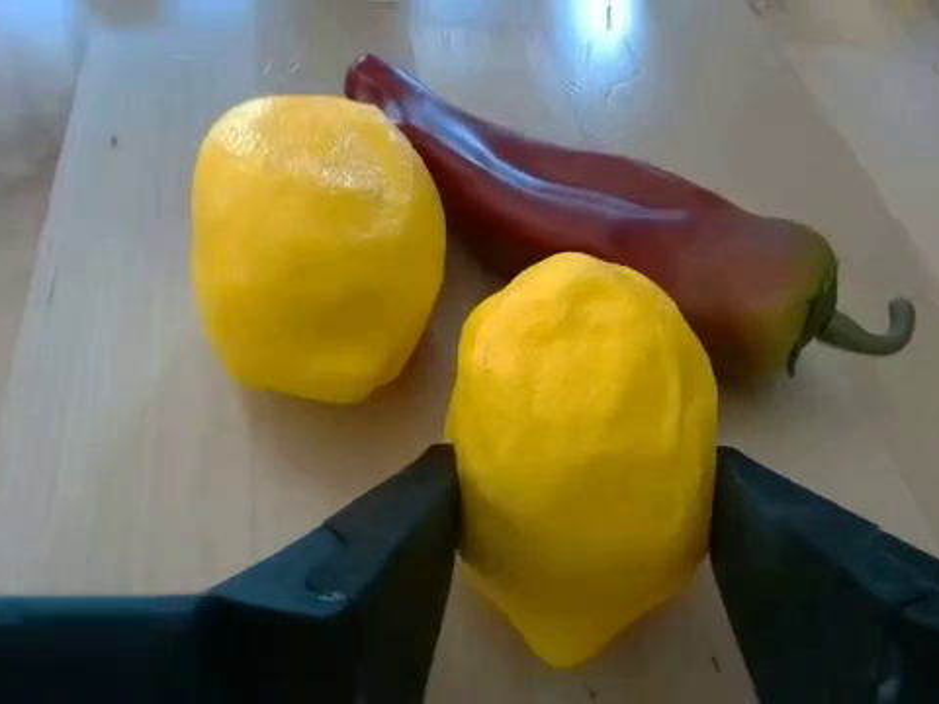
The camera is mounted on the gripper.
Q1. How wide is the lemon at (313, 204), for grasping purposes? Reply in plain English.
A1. 1.7 inches

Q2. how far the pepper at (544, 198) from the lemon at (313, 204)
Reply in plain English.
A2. Approximately 2.0 inches.

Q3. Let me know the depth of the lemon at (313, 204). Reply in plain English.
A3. Around 4.1 inches.

